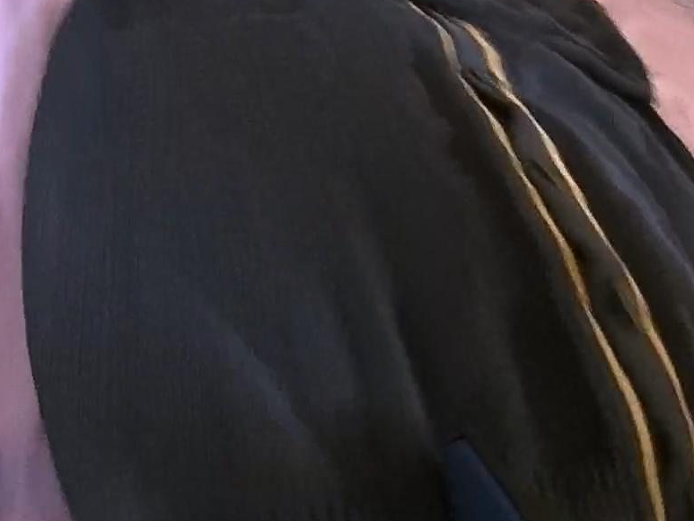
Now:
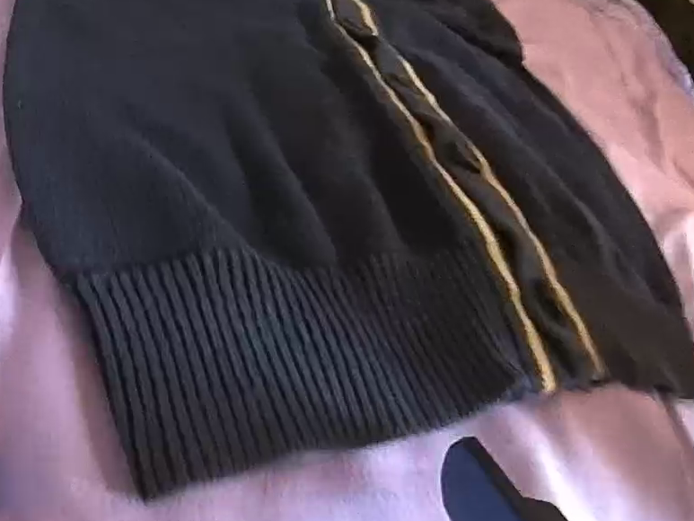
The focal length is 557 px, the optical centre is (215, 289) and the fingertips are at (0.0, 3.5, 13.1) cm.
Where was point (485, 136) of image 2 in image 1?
[637, 250]
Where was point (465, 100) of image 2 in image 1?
[613, 189]
